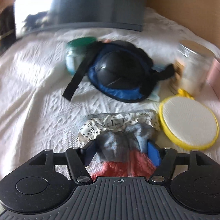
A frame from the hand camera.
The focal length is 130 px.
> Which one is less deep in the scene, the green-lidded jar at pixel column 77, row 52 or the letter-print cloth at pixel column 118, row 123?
The letter-print cloth.
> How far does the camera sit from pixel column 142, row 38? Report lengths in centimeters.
Approx. 31.6 centimeters.
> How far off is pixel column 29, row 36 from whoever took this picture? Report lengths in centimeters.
Approx. 42.0 centimeters.
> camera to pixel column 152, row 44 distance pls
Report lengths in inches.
Approx. 12.2 inches.
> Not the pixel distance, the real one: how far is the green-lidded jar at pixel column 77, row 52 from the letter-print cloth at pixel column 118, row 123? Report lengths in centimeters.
Approx. 16.5 centimeters.
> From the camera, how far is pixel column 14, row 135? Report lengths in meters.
Approx. 0.176 meters.
